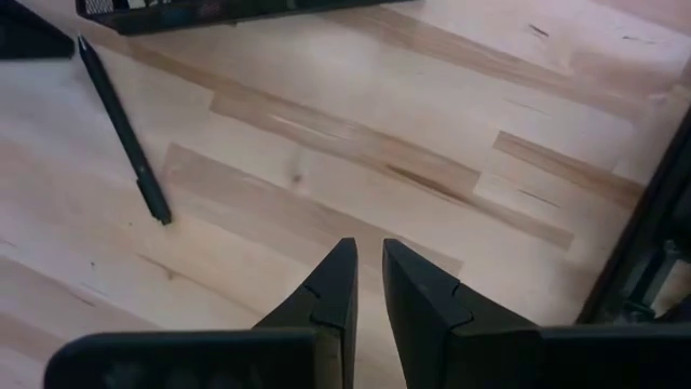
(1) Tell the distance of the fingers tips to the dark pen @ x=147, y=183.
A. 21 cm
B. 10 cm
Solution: A
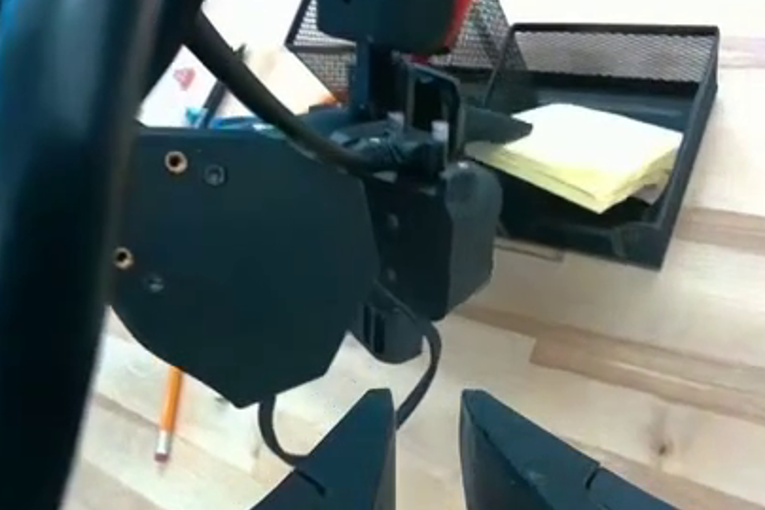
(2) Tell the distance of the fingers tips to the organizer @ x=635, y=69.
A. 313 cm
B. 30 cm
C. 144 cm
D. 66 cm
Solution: B
